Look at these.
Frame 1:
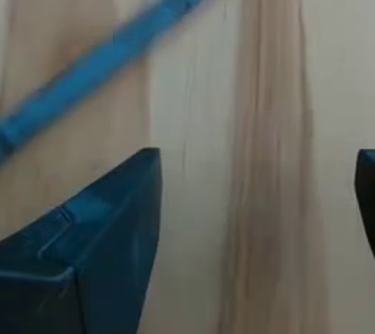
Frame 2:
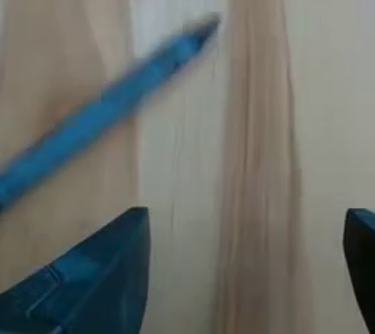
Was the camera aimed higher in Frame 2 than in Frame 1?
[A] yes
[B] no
[A]
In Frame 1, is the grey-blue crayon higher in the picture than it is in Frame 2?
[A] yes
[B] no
[A]
